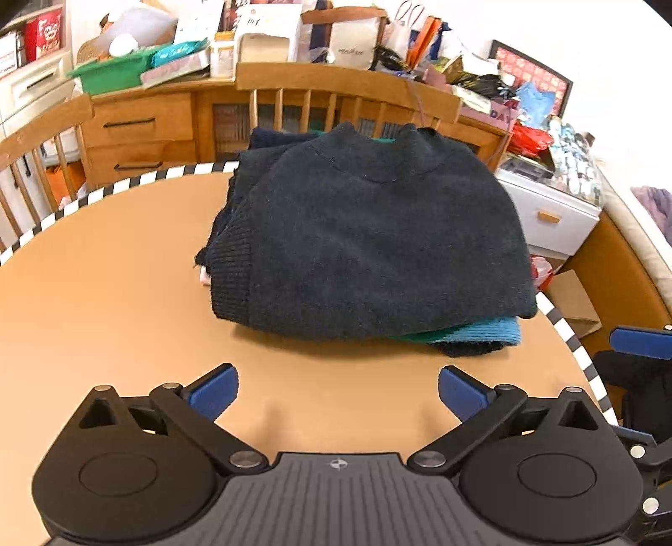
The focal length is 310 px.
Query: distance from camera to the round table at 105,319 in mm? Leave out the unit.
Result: 247
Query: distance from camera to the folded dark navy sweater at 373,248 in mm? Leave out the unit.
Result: 239
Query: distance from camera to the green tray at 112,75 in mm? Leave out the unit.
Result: 491
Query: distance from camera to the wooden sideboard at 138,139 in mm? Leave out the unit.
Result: 647
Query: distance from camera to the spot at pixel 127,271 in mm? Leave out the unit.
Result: 286
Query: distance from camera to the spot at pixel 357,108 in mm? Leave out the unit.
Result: 591
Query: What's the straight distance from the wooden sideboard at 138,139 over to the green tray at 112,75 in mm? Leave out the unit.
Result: 214
